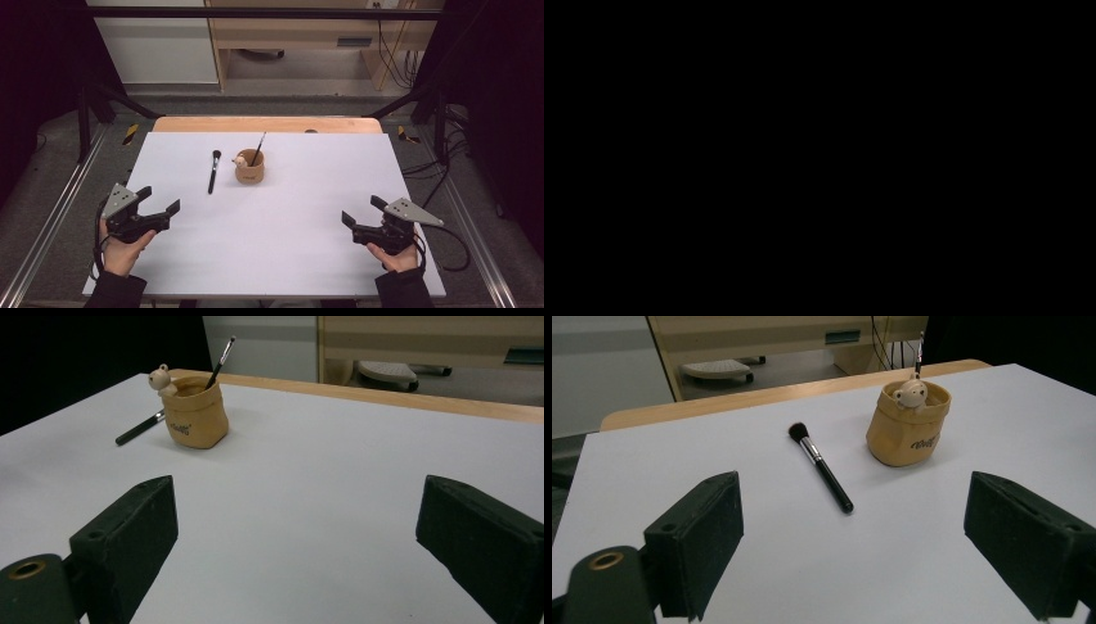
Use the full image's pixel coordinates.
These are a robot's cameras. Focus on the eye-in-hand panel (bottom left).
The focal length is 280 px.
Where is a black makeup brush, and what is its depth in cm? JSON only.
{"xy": [139, 429], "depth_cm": 43.1}
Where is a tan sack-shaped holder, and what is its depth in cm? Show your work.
Pixel: (194, 413)
Edges: (166, 420), (224, 406)
Apparent size = √((224 - 166)² + (420 - 406)²) = 60 px
Physical size ≈ 7.7 cm
Distance from the camera = focal length × physical size / apparent size = 280 × 7.7 / 60 = 35.9 cm
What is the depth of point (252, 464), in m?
0.34
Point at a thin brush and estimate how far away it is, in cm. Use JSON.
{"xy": [221, 361], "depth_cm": 35.9}
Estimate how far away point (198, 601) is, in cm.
21.0
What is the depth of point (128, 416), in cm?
49.2
